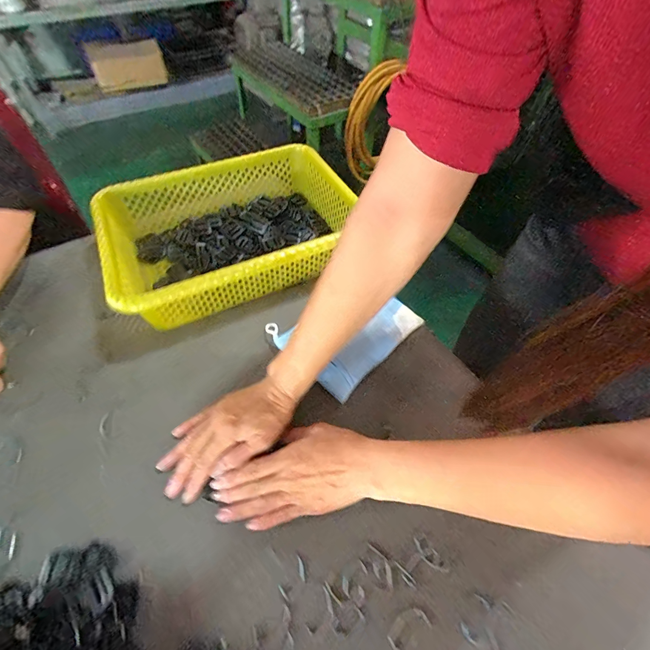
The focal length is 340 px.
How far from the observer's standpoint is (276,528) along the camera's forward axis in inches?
12.94

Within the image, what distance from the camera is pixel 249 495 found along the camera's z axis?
325mm

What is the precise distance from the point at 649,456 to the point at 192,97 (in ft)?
8.50

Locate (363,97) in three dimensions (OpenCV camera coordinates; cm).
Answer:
(12.9, -76.6, 113.5)

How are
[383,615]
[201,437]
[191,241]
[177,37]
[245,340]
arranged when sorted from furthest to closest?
[177,37] > [191,241] > [245,340] > [201,437] > [383,615]

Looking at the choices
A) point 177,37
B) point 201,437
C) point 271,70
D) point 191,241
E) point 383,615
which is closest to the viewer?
point 383,615

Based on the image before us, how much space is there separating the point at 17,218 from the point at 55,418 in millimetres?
292

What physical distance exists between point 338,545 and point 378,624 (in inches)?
2.55

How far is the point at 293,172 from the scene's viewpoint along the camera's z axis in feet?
2.00

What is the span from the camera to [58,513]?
1.105 feet

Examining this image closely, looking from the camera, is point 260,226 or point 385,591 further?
point 260,226

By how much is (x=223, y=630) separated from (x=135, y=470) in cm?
17.0

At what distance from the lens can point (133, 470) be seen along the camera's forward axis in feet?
1.17

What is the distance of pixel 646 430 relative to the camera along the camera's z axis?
210mm

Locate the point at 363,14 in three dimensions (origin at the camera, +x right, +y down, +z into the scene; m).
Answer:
(0.179, -1.457, 1.583)

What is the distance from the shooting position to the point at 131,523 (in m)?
0.33

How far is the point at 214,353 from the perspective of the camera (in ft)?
1.53

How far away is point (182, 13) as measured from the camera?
2.08 m

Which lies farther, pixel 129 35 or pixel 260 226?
pixel 129 35

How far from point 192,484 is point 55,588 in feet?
0.43

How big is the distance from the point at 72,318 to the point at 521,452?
572 millimetres

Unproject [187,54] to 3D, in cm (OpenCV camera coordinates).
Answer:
(-86.4, -170.5, 212.5)

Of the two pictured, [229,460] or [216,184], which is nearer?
[229,460]
